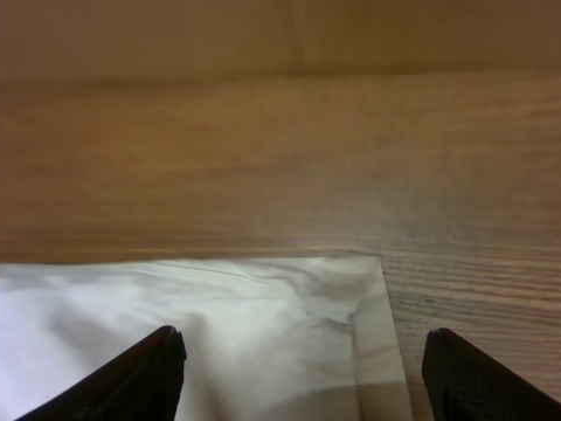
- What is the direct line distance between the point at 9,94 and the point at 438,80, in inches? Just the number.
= 13.7
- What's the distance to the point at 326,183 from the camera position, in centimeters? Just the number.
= 25.6
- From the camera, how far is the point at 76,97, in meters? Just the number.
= 0.317
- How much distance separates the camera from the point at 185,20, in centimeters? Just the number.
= 23.6
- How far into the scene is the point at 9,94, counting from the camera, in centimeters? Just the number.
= 33.1
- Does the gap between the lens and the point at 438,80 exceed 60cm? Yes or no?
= No
